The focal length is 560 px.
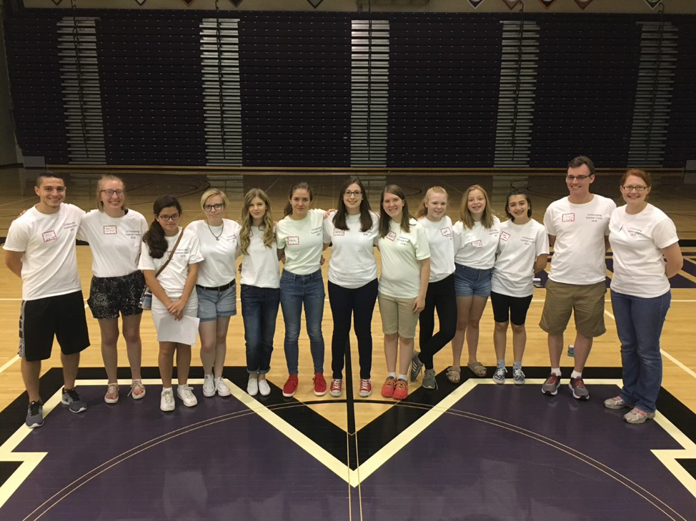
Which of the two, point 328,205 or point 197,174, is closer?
point 328,205

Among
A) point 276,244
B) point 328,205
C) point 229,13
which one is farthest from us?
point 229,13

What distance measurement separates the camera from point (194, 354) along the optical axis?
485 cm

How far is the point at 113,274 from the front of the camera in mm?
3705

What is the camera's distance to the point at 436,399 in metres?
4.08

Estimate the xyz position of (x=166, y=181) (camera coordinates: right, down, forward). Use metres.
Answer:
(-4.63, -2.03, 14.41)

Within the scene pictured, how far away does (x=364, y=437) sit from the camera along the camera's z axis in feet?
11.7

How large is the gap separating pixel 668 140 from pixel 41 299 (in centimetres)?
1715

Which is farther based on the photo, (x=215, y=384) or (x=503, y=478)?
(x=215, y=384)

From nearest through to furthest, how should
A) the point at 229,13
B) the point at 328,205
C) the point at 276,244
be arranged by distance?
1. the point at 276,244
2. the point at 328,205
3. the point at 229,13

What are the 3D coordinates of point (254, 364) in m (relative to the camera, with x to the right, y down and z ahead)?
(-0.67, 0.75, 4.07)

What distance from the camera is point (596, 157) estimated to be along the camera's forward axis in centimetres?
1609

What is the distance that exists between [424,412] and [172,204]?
219 centimetres

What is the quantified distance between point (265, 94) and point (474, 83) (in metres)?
5.85

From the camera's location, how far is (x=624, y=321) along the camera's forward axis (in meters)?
3.68

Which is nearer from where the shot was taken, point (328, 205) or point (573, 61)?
point (328, 205)

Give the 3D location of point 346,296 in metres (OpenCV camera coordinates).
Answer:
(-0.01, 0.25, 3.88)

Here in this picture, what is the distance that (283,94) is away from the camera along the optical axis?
15766 mm

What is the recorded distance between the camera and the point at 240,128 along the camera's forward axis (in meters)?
16.0

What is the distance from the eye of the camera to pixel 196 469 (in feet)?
10.7

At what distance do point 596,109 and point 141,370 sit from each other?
15.1 meters

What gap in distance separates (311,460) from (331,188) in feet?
33.7

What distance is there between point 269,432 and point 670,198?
1159 cm
